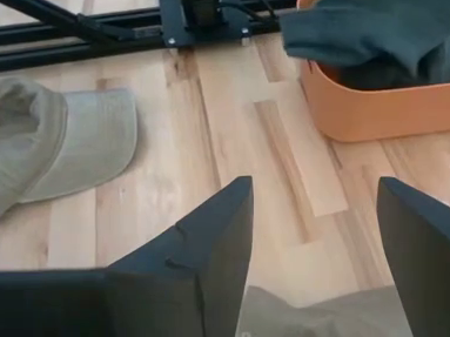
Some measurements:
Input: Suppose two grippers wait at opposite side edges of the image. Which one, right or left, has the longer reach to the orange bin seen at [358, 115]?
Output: left
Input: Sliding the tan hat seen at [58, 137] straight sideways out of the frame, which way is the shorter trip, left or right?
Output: left
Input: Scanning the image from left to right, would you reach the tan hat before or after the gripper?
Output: before
